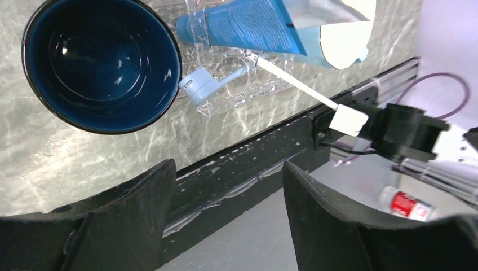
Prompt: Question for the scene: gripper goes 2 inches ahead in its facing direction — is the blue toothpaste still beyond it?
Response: yes

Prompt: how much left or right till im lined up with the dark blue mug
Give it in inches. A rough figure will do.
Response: Probably 5 inches left.

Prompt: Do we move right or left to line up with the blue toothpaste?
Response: From what I can see, right.

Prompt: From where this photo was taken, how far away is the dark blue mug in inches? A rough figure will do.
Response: Somewhere near 8 inches.

